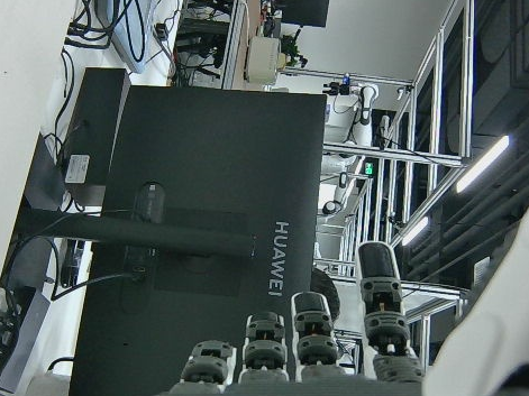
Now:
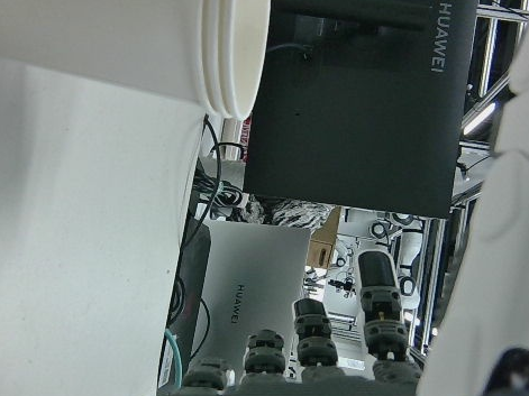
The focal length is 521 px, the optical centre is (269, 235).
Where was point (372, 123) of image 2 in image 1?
hidden
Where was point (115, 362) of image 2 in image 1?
out of view
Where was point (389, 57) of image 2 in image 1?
[224, 280]
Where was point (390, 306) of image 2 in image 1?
moved
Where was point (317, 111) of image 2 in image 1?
[148, 341]
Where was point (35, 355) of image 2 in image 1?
out of view
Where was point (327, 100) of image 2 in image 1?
[159, 328]
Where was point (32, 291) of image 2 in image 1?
out of view
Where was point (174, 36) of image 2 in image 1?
out of view
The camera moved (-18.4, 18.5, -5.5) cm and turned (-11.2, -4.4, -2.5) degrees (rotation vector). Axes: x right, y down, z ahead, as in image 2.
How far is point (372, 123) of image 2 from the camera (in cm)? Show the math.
Same point in image 1: hidden, so can't triangulate
Depth by eye ≈ 77.6 cm
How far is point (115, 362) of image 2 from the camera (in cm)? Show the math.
Same point in image 1: out of view, so can't triangulate
Depth by eye ≈ 45.5 cm
